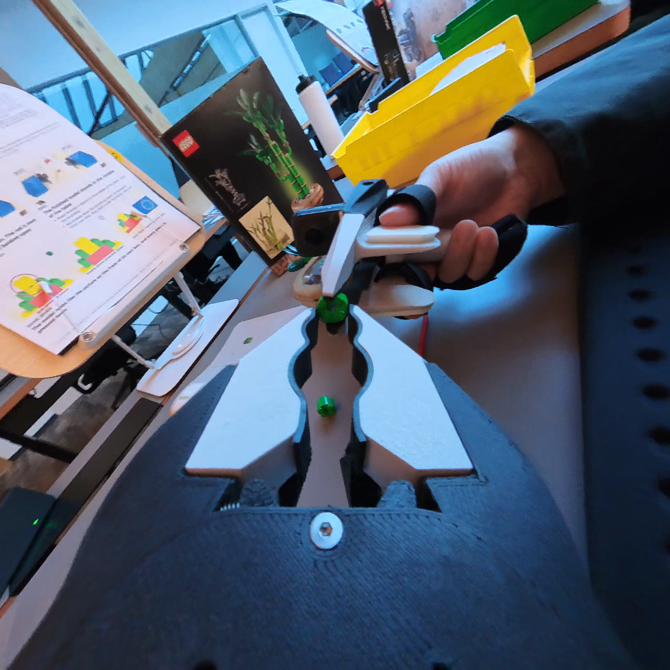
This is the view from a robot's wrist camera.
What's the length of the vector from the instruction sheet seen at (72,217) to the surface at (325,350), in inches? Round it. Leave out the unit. 17
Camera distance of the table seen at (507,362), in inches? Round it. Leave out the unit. 8
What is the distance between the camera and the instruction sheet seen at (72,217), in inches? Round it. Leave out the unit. 16
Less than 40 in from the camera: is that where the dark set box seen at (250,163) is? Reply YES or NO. YES.
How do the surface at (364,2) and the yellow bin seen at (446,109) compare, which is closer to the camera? yellow bin seen at (446,109)
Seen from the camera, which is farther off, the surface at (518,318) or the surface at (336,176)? surface at (336,176)
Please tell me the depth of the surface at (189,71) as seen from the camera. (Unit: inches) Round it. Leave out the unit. 170
